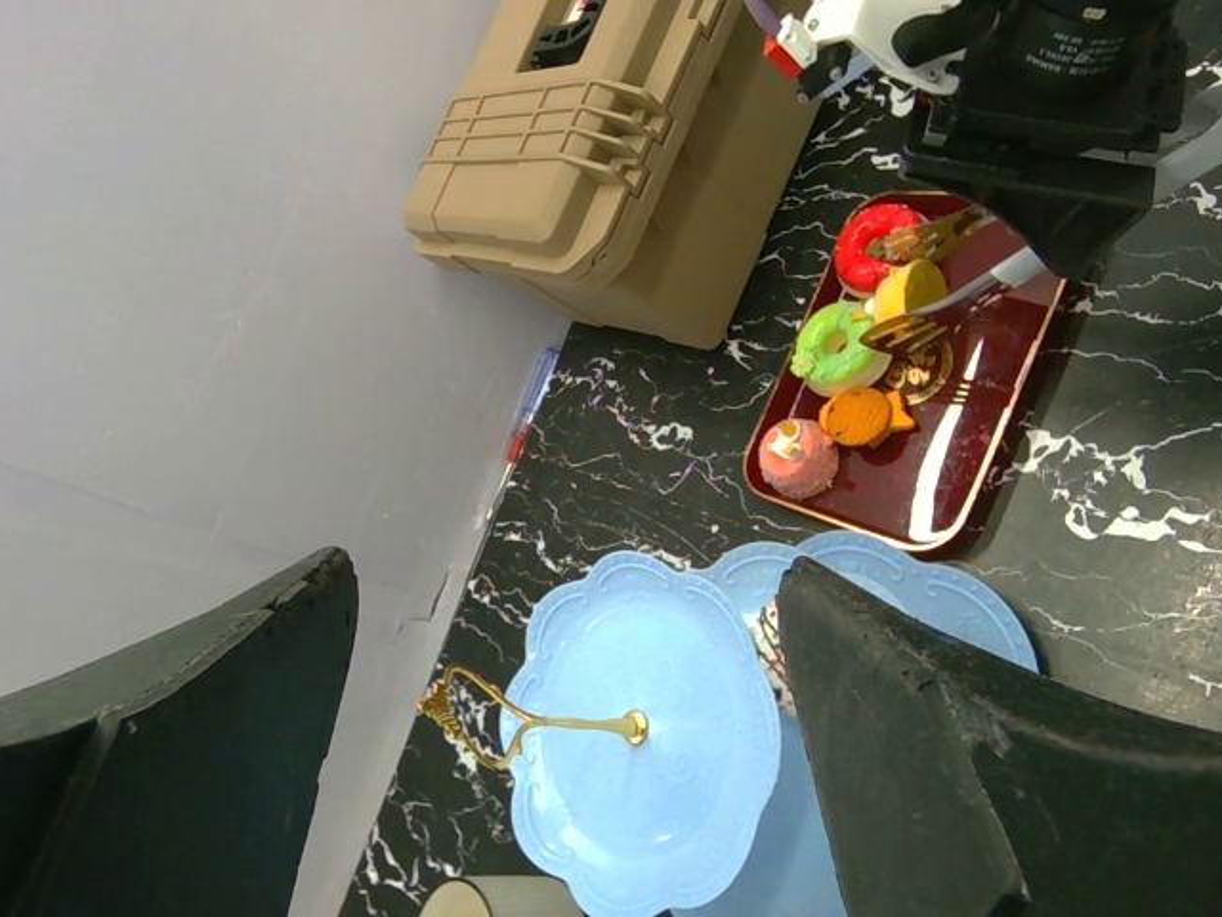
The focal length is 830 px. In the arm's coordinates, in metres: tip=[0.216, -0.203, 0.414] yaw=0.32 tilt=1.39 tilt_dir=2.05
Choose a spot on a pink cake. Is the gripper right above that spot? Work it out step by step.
Pink cake: at (797, 453)
Going straight down, the gripper lands at: (1081, 754)
Gap right in the picture ~ -0.121 m
Gap up in the picture ~ 0.202 m
Picture right, in the arm's axes = (cos(yaw), sin(yaw)) = (cos(0.32), sin(0.32)) = (0.949, 0.315)
Picture up, in the arm's axes = (-sin(yaw), cos(yaw)) = (-0.315, 0.949)
Move = gap right * picture right + gap up * picture up = -0.121 * (0.949, 0.315) + 0.202 * (-0.315, 0.949) = (-0.178, 0.154) m
Goal = tip + move = (0.216, -0.203) + (-0.178, 0.154) = (0.038, -0.049) m
Length of the move = sqrt((-0.178)**2 + 0.154**2) = 0.235 m
Lined up (within 0.02 m)? 0.235 >= 0.02, so no
